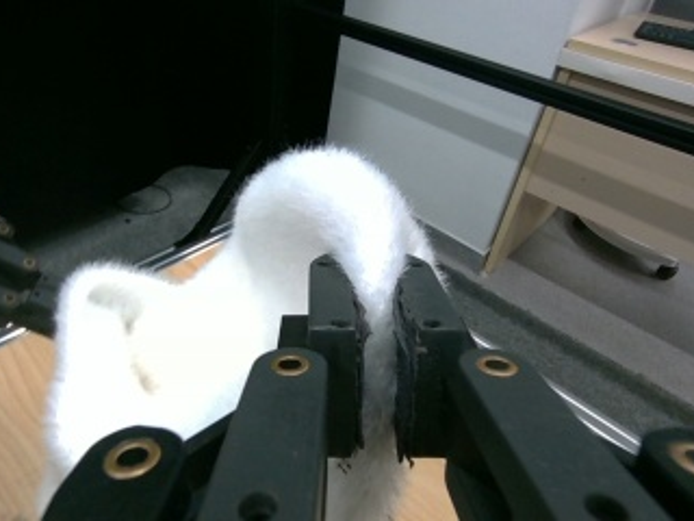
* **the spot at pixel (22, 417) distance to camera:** 394mm
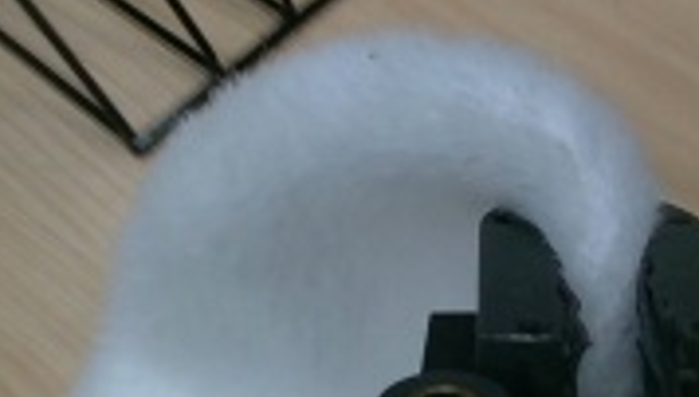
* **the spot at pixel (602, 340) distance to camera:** 91mm
